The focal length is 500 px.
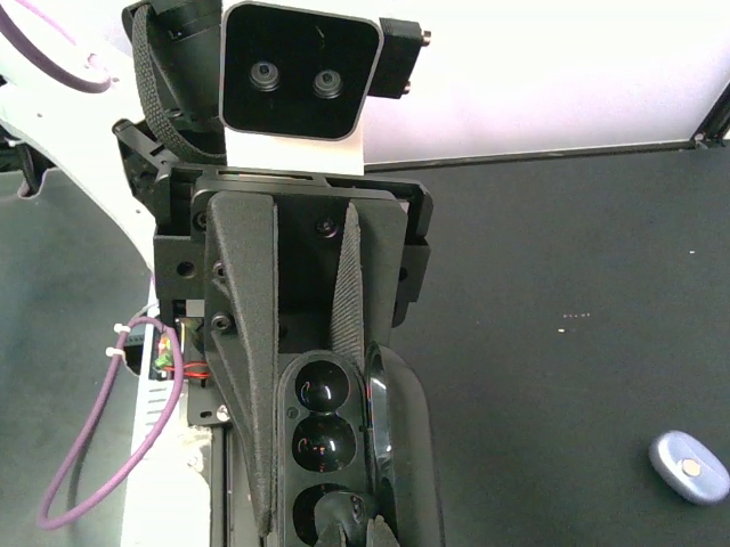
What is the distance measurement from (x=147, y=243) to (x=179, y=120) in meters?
0.185

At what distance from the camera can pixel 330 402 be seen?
5.30 inches

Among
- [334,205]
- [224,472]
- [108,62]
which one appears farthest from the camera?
[224,472]

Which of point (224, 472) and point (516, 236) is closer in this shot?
point (224, 472)

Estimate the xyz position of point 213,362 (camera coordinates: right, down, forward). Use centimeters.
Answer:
(-5.5, 3.2, 17.6)

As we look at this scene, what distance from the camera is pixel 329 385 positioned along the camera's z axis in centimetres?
13.8

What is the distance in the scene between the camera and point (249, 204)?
152 mm

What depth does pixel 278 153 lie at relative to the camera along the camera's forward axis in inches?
6.55

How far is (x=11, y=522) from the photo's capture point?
38.5 cm

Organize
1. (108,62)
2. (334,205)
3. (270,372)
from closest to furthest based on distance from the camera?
(270,372)
(334,205)
(108,62)

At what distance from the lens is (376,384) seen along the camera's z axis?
0.128 metres

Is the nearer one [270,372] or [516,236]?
[270,372]

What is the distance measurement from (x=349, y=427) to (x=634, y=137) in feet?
2.788

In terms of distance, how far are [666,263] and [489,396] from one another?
30.1 cm

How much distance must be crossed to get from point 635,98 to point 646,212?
0.204 m

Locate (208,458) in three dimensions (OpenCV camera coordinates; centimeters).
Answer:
(-13.9, 16.4, 42.8)

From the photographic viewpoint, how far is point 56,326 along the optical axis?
1.640ft

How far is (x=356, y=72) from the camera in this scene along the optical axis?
142 mm

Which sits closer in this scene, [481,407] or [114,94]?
[114,94]

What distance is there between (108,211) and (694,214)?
2.290ft

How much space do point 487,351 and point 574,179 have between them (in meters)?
0.322

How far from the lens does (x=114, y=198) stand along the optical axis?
1.229 ft

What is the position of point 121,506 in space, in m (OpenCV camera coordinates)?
(-0.203, 0.195, 0.399)
